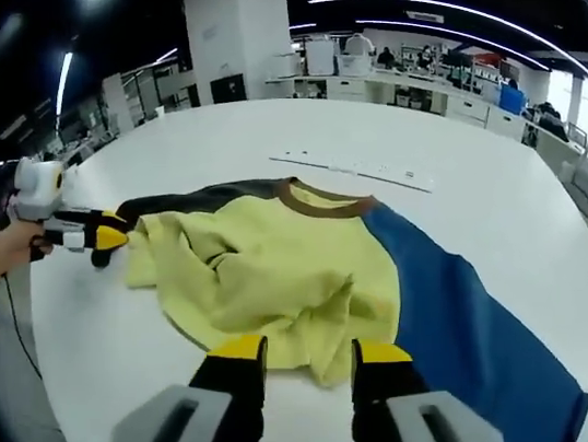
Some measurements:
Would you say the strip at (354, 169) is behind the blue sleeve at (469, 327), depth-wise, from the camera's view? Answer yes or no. Yes.
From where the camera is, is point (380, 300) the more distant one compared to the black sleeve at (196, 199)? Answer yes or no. No.
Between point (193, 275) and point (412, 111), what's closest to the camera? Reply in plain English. From the camera's viewpoint, the closer of point (193, 275) and point (412, 111) is point (193, 275).
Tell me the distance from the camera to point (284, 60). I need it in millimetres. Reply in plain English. By my estimate, point (284, 60) is 2046 mm from the camera.
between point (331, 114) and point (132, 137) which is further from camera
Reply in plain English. From the camera's viewpoint, the farther of point (331, 114) and point (132, 137) is point (132, 137).
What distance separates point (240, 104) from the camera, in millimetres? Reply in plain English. The depth at point (240, 104) is 938 mm.
